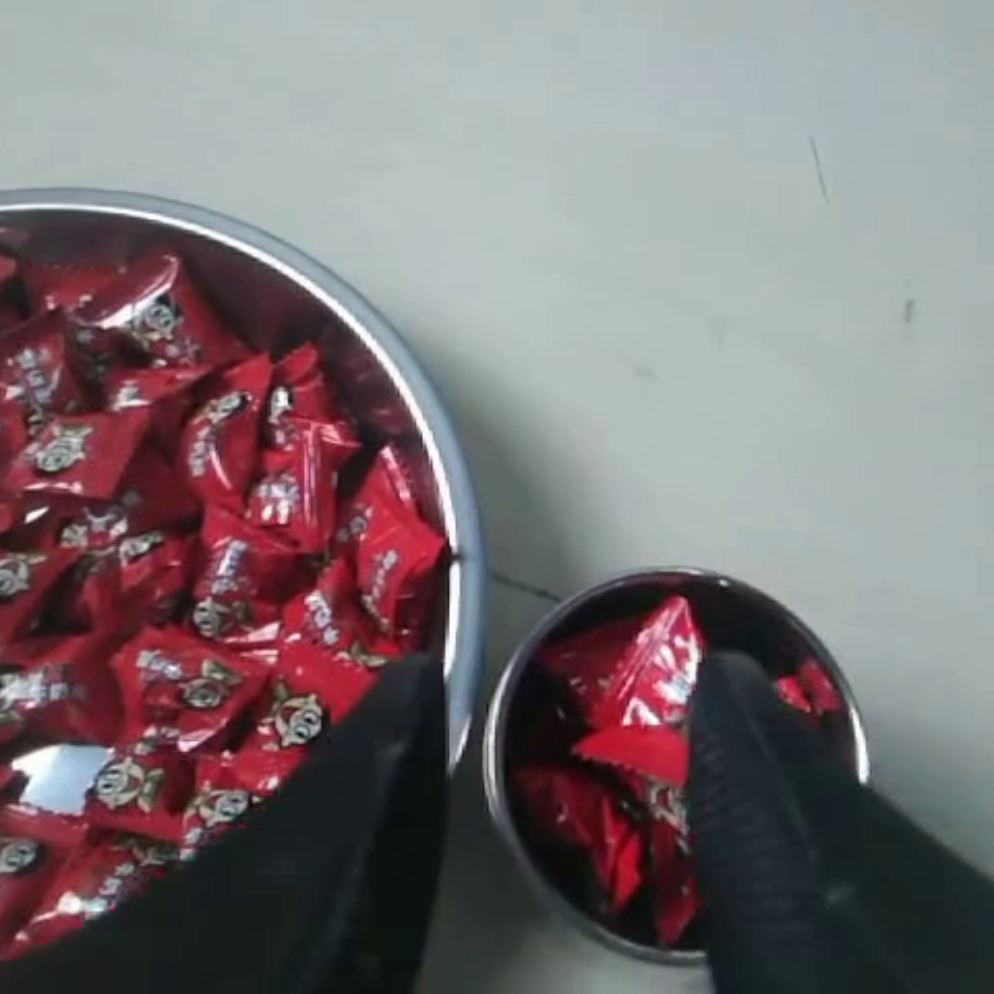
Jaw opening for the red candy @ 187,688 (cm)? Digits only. 3.3
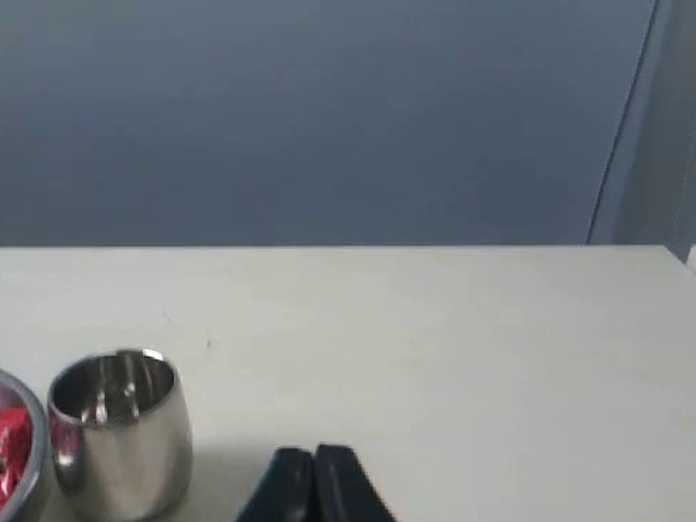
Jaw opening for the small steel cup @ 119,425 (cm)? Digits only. 7.0
